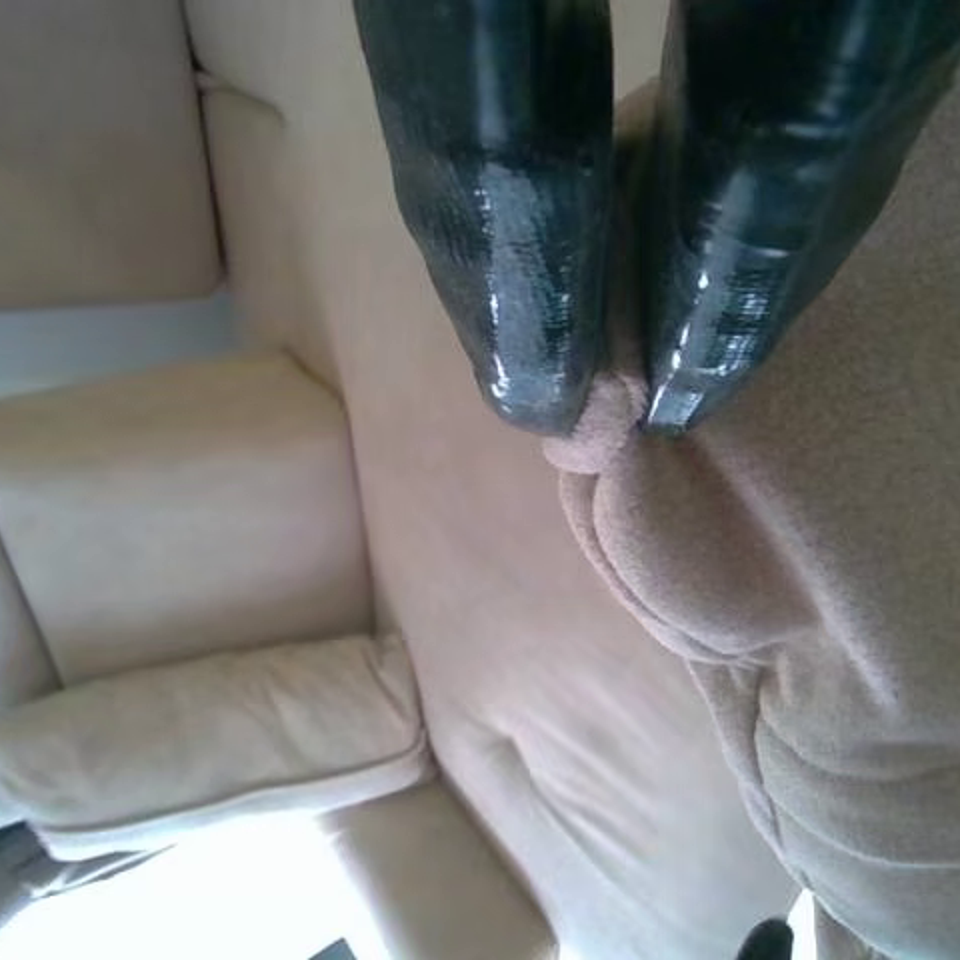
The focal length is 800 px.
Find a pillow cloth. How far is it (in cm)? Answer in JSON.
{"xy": [123, 761], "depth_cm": 94.1}
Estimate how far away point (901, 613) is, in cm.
11.4
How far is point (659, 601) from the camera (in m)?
0.11
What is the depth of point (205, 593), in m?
0.96
